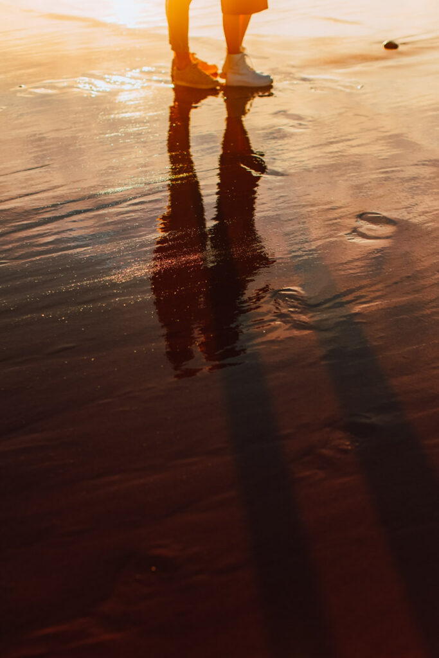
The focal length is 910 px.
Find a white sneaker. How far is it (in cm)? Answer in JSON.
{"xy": [193, 78], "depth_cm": 468.9}
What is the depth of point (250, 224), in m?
3.111
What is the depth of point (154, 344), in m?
2.603
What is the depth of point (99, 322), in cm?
268.4
